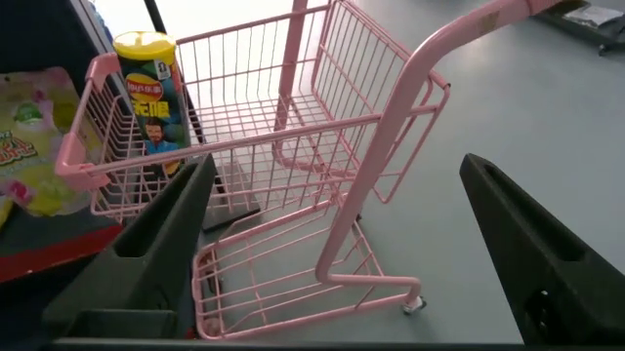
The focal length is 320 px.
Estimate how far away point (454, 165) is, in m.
1.381
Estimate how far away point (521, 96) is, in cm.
173.5
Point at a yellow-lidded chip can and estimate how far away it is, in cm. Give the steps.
Position in the image: (144, 48)
Edges: (129, 94), (181, 86)
Apparent size = √((181 − 129)² + (94 − 86)²) = 53 px
Real size ≈ 6.5 cm
Distance from the camera = focal length × real size ÷ apparent size = 320 × 6.5 ÷ 53 = 39.2 cm
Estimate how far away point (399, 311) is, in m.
0.967
